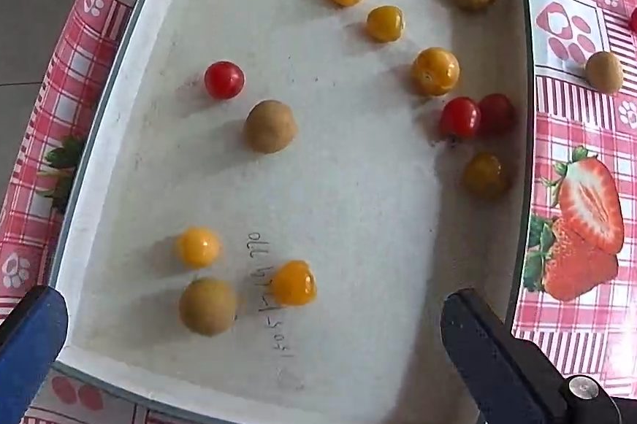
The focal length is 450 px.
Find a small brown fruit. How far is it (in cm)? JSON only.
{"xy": [269, 130], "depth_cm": 21.2}
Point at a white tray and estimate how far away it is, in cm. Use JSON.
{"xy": [366, 200], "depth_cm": 21.7}
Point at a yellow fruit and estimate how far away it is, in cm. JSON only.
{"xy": [435, 71], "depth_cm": 21.1}
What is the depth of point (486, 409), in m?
0.077
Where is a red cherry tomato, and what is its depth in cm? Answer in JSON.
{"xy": [224, 81], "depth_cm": 22.2}
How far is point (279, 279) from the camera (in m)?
0.198
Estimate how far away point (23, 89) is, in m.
0.919
